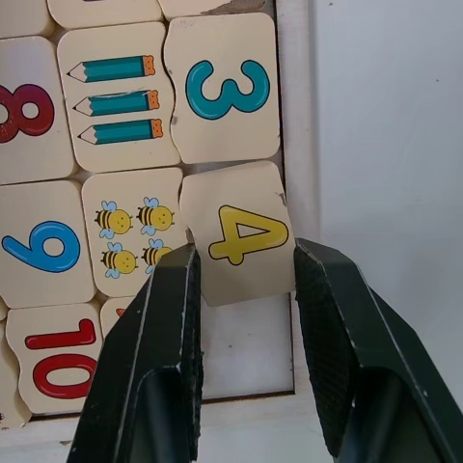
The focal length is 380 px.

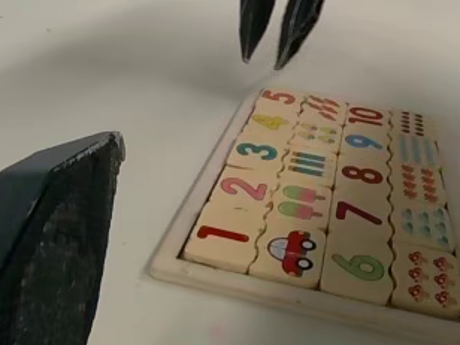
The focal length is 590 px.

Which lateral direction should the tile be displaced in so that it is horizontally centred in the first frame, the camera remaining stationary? Right.
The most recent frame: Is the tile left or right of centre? Right.
